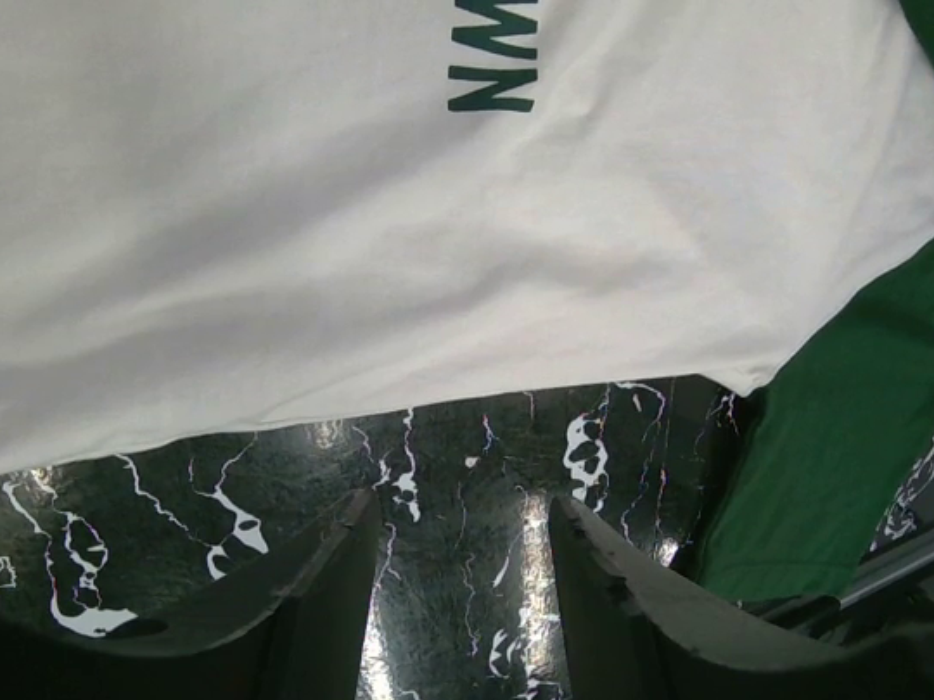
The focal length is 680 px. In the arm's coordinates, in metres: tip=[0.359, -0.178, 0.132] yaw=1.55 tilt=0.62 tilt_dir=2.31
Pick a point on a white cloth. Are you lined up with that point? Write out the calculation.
White cloth: at (204, 215)
Where the gripper would land if it went straight down: (320, 351)
Gap right in the picture ≈ -0.031 m
Gap up in the picture ≈ 0.048 m
Picture right, in the arm's axes = (cos(yaw), sin(yaw)) = (cos(1.55), sin(1.55)) = (0.021, 1.000)
Picture up, in the arm's axes = (-sin(yaw), cos(yaw)) = (-1.000, 0.021)
Move = gap right × picture right + gap up × picture up = -0.031 × (0.021, 1.000) + 0.048 × (-1.000, 0.021) = (-0.049, -0.030) m
Goal = tip + move = (0.359, -0.178) + (-0.049, -0.030) = (0.310, -0.208) m
Distance to move = √((-0.049)² + (-0.030)²) = 0.057 m
Lined up (within 0.02 m)? 0.057 ≥ 0.02, so no
